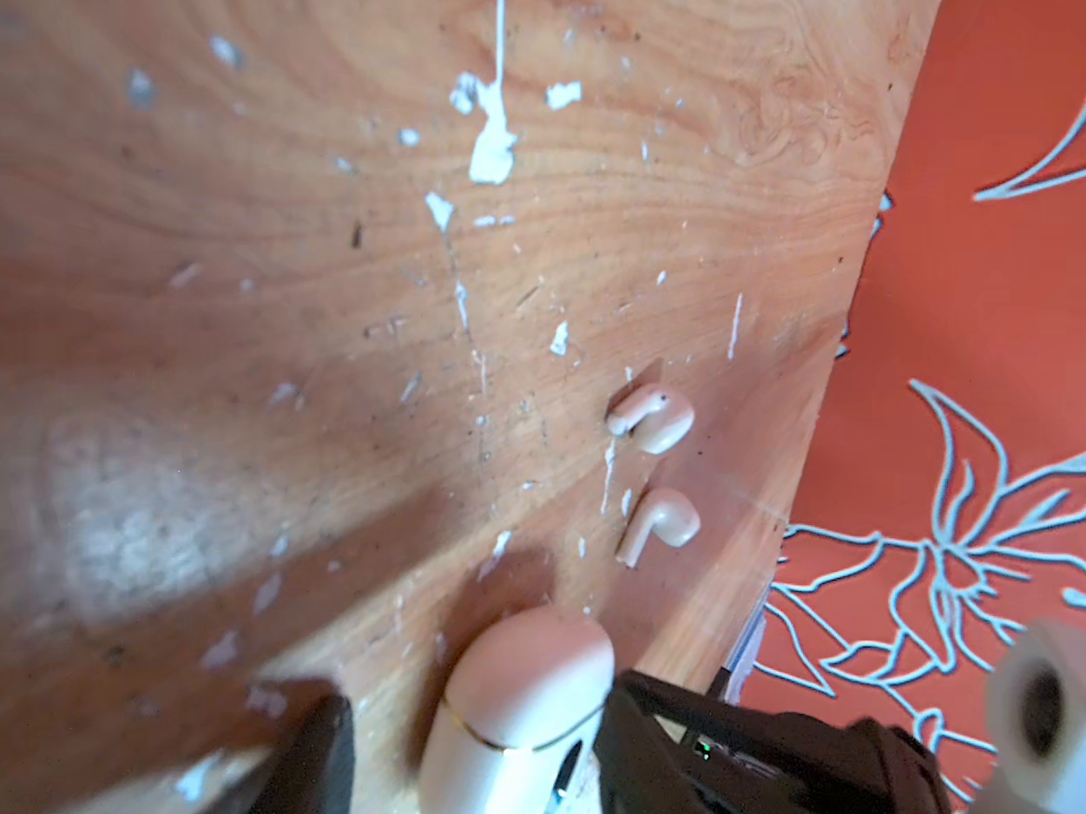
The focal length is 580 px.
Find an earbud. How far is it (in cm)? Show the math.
Position in the image: (654, 408)
Edges: (634, 437), (679, 392)
Apparent span = √((679 - 634)² + (437 - 392)²) = 64 px
Actual span ≈ 1.7 cm
Distance from the camera = focal length · actual span / apparent span = 580 · 1.7 / 64 = 15.4 cm
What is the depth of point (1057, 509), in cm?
52.8
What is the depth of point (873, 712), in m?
0.65
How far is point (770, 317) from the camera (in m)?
0.28
